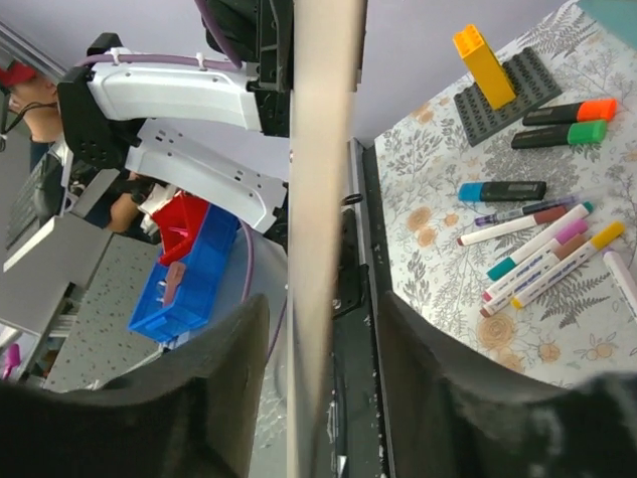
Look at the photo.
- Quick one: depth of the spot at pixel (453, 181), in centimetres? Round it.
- Close to 60 centimetres.
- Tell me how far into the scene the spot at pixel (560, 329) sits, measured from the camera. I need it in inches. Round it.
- Depth: 15 inches.
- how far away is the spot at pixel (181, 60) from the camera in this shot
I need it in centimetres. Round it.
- About 45 centimetres.
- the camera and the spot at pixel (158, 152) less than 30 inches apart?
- Yep
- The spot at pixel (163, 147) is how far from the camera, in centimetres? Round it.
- 52 centimetres from the camera.
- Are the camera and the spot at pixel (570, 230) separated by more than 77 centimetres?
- Nope
